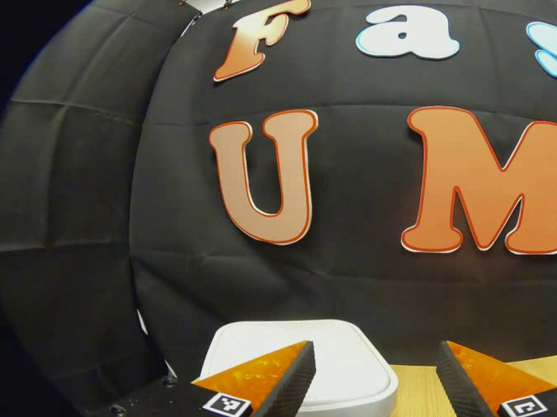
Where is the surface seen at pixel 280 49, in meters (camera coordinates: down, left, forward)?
(-0.486, 0.043, 0.607)

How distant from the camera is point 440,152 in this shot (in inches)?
16.62

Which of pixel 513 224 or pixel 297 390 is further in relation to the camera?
pixel 513 224

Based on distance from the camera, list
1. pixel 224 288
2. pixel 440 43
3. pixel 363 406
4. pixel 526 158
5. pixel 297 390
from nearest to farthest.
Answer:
1. pixel 297 390
2. pixel 363 406
3. pixel 526 158
4. pixel 440 43
5. pixel 224 288

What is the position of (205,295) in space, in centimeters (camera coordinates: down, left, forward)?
(28.3, 24.2, 75.0)

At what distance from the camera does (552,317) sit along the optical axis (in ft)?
1.064

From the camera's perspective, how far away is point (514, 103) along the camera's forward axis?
1.124 feet

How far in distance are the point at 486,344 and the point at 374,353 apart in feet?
1.395

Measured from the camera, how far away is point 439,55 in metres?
0.424

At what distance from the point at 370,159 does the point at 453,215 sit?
0.684 feet

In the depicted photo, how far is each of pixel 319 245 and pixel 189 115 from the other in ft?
1.870

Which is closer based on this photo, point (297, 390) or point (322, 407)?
point (297, 390)

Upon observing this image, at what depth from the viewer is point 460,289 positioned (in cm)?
43.6

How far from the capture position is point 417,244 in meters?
0.462

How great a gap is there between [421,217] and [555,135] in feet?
1.196

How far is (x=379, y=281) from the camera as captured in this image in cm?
52.0

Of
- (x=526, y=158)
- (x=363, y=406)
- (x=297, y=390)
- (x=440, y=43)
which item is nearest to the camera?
(x=297, y=390)

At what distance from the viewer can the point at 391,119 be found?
47.2cm

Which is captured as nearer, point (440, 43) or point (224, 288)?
point (440, 43)

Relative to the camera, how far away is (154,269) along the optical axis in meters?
0.751

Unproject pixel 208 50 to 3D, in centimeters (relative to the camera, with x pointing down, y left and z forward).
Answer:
(-58.3, 30.0, 72.8)

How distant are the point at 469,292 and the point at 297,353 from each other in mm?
502

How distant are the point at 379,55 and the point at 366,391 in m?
0.705
